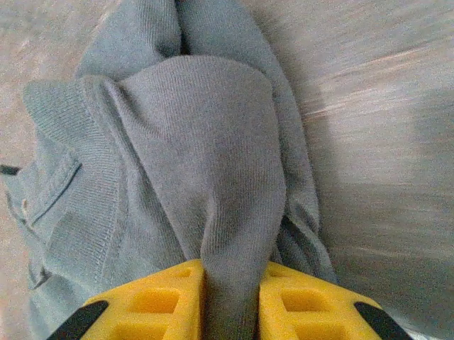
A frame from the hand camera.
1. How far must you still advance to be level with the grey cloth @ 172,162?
0.8 inches
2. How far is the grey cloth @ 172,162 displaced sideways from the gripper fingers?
left by 0.8 inches
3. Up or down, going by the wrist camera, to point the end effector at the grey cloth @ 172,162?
up
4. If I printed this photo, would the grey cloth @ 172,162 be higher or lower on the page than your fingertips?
higher
